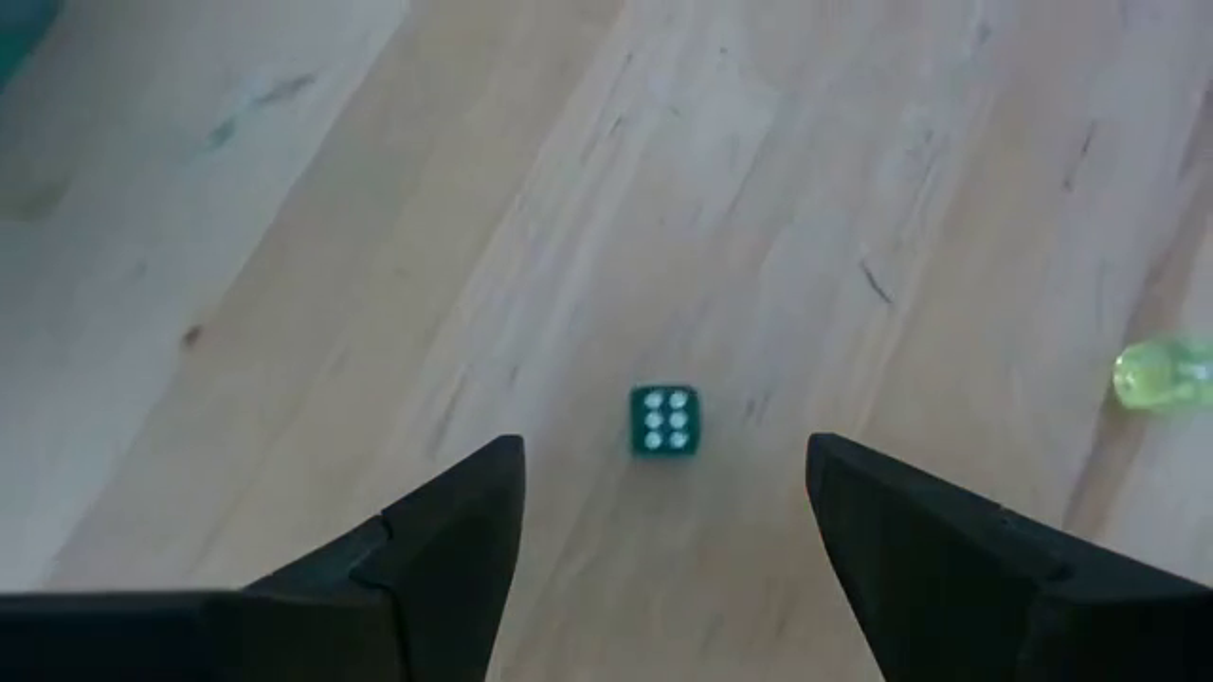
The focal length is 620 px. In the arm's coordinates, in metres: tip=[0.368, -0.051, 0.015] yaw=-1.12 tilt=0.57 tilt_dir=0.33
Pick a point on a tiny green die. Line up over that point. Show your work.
Tiny green die: at (664, 417)
Where the gripper would land: (658, 456)
Offset right in the picture ≈ 0.001 m
Offset up in the picture ≈ 0.009 m
Picture right, in the arm's axes = (cos(yaw), sin(yaw)) = (cos(-1.12), sin(-1.12)) = (0.436, -0.900)
Picture up, in the arm's axes = (-sin(yaw), cos(yaw)) = (0.900, 0.436)
Move = offset right × picture right + offset up × picture up = 0.001 × (0.436, -0.900) + 0.009 × (0.900, 0.436) = (0.009, 0.003) m
New position = tip + move = (0.368, -0.051) + (0.009, 0.003) = (0.377, -0.048) m
Length of the move = √(0.009² + 0.003²) = 0.009 m
Lined up already (within 0.02 m)? 0.009 < 0.02, so yes
